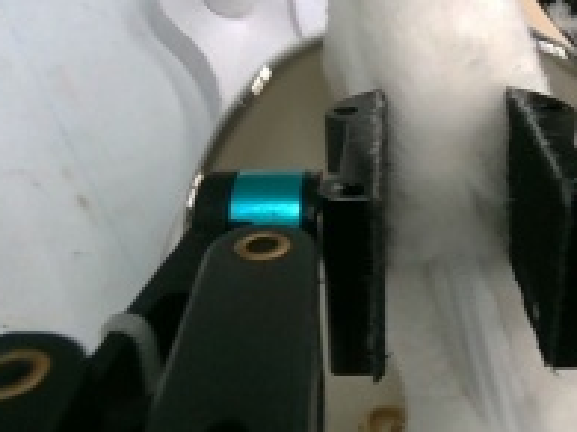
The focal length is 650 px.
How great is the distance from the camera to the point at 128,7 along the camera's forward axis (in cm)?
27.1

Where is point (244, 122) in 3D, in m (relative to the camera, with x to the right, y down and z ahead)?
(-0.010, -0.023, 0.161)

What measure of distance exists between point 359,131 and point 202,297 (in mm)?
40

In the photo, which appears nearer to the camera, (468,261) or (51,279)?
(468,261)

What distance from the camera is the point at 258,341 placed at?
61 millimetres

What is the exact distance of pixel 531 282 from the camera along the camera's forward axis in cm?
9.2

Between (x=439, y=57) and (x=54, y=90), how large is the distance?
0.585ft

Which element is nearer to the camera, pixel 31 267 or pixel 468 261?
pixel 468 261

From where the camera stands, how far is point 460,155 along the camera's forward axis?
10.2cm

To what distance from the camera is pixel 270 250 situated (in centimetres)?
7.7

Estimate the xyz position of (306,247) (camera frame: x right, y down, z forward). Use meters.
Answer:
(0.002, 0.004, 0.075)

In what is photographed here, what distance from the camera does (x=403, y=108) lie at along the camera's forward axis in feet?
0.349

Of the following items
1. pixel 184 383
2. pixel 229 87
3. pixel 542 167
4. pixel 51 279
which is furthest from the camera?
pixel 229 87

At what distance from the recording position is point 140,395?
0.230 feet

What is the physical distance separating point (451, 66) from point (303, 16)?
0.596 ft

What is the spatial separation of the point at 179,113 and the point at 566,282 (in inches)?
7.67

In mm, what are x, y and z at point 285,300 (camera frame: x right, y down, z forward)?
(0, 8, 66)

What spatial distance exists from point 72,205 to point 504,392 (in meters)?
0.166

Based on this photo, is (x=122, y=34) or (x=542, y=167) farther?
(x=122, y=34)

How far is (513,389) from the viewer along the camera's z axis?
10.3 cm

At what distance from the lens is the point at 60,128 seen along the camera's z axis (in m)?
0.238

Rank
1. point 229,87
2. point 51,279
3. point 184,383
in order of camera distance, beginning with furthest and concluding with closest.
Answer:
point 229,87
point 51,279
point 184,383
